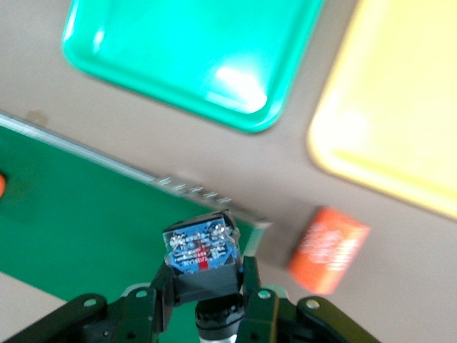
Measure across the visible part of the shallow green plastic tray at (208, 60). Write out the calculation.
Real size ~ 24.4 cm
Edges: (73, 66), (298, 66)
Size in pixels = 298 - 73 = 225 px
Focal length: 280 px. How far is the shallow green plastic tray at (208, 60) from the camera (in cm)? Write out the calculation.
Depth = focal length * real size / size in pixels = 280 * 24.4 / 225 = 30.4 cm
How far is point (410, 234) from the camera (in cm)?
30.2
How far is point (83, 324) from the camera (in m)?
0.099
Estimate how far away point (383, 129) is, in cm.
29.2
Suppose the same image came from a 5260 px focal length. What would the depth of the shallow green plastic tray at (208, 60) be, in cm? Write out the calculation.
Depth = focal length * real size / size in pixels = 5260 * 24.4 / 225 = 570.4 cm
